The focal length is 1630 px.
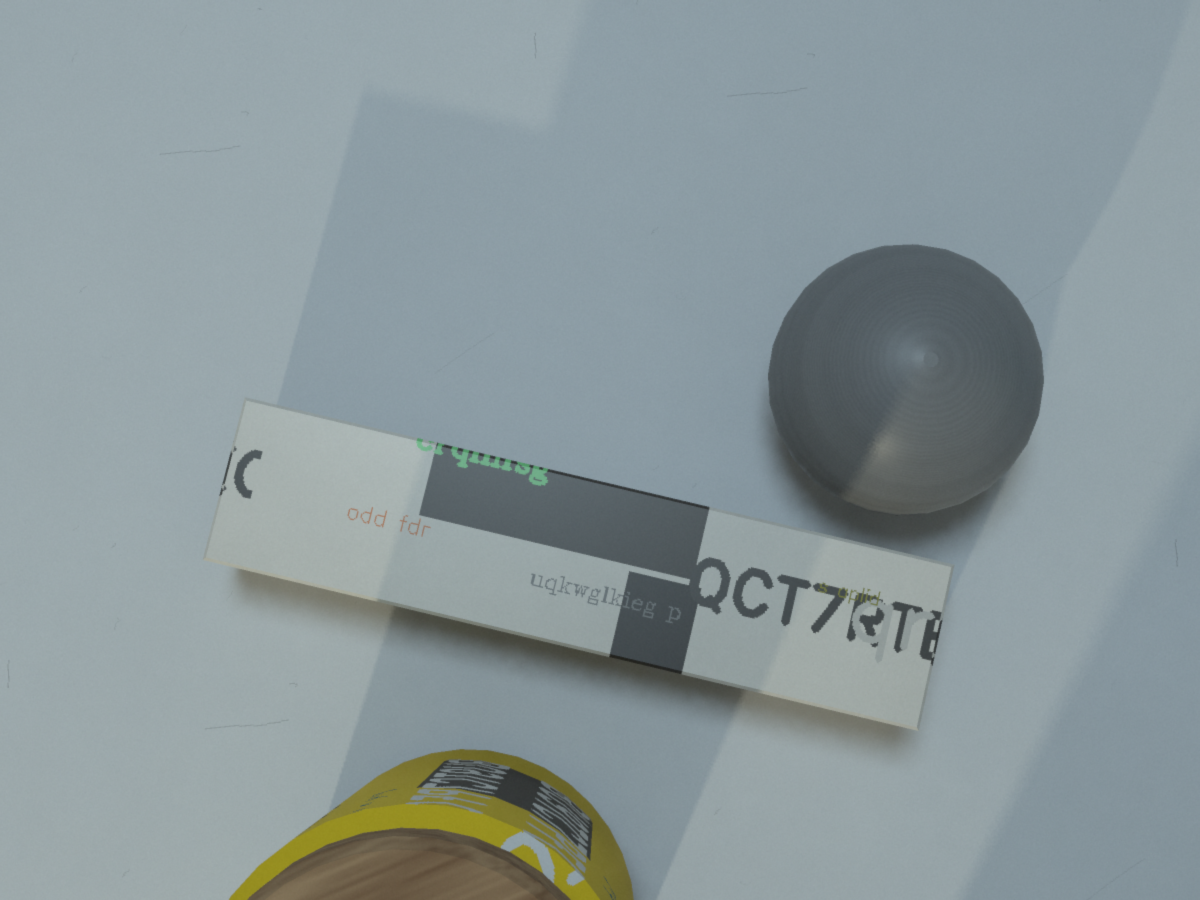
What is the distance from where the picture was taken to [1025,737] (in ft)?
1.40

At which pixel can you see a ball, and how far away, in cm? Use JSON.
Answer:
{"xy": [906, 379], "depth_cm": 36.9}

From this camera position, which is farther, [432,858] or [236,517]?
[236,517]

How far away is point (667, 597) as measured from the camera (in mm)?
394

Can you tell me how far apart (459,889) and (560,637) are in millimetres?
115

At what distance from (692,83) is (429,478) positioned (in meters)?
0.13

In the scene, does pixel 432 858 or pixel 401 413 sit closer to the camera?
pixel 432 858

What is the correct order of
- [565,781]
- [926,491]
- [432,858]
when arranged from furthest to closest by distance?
[565,781] → [926,491] → [432,858]

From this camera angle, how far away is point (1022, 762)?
42.6cm

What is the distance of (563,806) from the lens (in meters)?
0.37

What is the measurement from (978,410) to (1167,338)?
0.10 m

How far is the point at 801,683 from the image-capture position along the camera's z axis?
15.44 inches

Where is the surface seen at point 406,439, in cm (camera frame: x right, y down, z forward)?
(-4.7, -0.3, 39.8)

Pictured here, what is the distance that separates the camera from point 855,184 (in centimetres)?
44.1

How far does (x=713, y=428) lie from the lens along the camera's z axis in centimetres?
43.5

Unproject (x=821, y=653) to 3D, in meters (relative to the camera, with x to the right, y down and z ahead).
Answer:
(0.053, 0.049, 0.393)

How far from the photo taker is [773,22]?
1.460 feet

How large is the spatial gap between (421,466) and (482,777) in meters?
0.08
